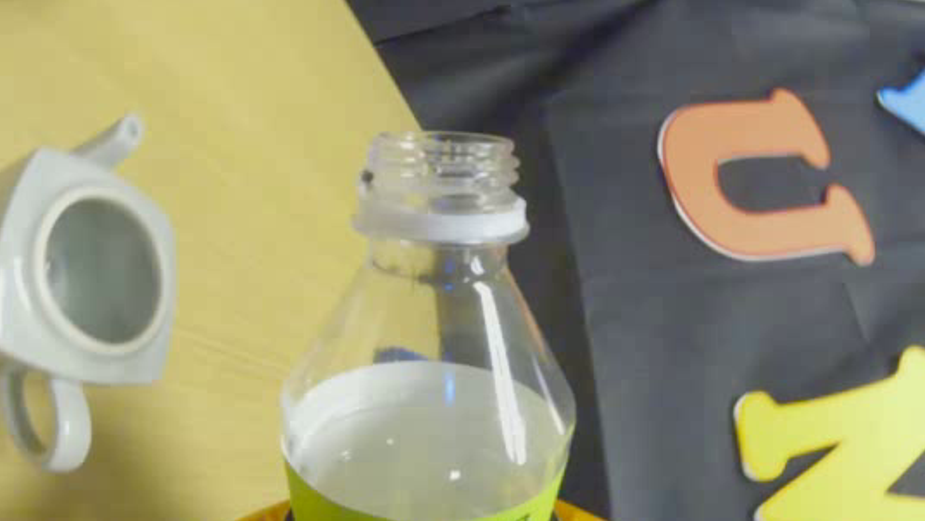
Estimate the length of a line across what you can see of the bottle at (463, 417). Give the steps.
True span ≈ 5.4 cm
Endpoints: (283, 417), (573, 417)
Span in the image = 573 − 283 = 290 px
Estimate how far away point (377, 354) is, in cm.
9.6
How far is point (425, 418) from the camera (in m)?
0.094
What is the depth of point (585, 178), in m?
0.708
